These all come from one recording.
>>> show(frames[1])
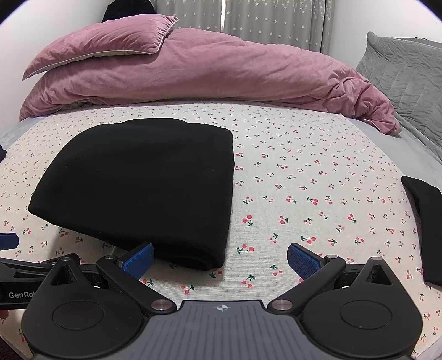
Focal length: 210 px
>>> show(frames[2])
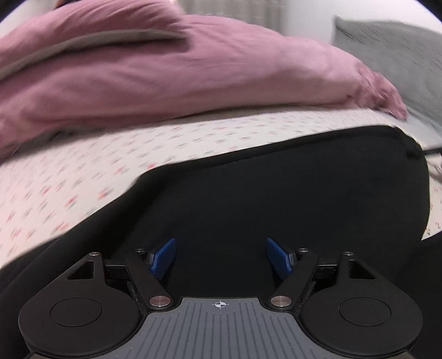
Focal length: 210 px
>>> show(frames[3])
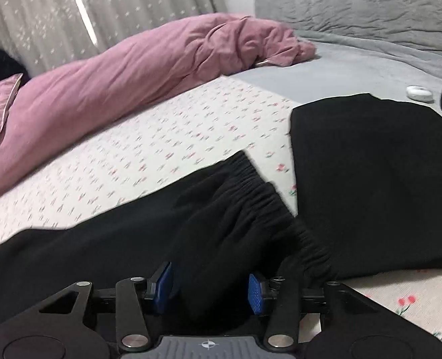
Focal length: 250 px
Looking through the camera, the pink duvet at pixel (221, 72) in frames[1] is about 53.8 cm away.
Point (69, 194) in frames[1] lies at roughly 16.1 cm from the camera.
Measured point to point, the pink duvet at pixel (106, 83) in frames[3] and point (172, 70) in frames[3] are 18.9 cm apart.
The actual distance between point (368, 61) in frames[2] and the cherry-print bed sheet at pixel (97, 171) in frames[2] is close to 162.2 cm.
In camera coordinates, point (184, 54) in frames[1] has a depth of 52.9 cm.
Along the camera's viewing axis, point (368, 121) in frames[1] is 63.6 cm out.
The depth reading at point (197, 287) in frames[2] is 11.7 cm.
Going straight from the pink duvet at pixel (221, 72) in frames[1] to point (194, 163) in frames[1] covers 44.5 cm.
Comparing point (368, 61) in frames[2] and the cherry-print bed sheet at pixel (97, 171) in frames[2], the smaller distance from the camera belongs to the cherry-print bed sheet at pixel (97, 171) in frames[2].
